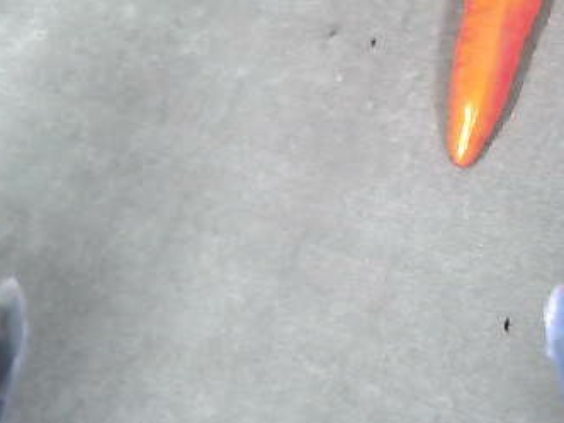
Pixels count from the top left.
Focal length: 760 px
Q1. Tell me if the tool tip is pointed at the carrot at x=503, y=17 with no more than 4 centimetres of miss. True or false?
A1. False.

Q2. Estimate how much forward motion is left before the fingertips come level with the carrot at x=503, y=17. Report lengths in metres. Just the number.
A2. 0.251

